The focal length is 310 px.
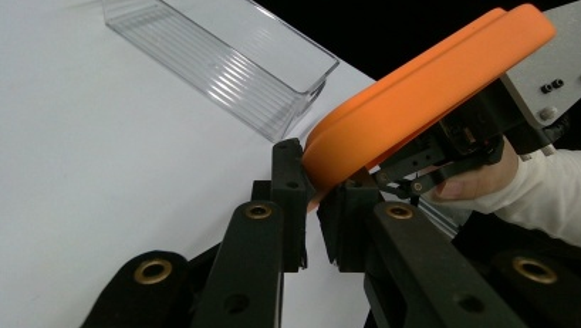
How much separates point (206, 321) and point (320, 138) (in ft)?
0.186

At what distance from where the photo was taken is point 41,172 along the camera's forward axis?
23.5 centimetres

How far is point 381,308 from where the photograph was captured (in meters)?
0.072

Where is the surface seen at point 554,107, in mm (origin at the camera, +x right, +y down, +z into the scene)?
(128, -28, 149)

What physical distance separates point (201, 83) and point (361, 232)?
314mm

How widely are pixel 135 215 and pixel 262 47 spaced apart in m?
0.300

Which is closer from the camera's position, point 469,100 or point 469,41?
point 469,41

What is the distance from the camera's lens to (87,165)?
25.0 cm

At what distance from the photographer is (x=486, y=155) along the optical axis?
0.195 metres

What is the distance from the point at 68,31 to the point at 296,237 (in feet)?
1.254

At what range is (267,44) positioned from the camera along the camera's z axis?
451mm

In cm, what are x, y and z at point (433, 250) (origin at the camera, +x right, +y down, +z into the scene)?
(2.9, 1.7, 6.1)

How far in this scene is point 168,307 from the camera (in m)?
0.051

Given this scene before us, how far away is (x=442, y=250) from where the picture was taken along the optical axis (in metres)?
0.061

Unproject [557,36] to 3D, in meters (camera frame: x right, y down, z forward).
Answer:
(0.132, -0.063, 0.152)

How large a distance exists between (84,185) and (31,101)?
100 millimetres

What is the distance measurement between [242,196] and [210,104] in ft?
0.391

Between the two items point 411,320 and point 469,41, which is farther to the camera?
point 469,41

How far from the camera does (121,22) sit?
0.366m

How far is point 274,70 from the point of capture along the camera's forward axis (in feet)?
1.377

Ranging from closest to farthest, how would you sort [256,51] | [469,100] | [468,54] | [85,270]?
1. [468,54]
2. [469,100]
3. [85,270]
4. [256,51]

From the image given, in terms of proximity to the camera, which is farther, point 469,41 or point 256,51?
point 256,51

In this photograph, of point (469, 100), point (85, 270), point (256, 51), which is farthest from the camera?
point (256, 51)
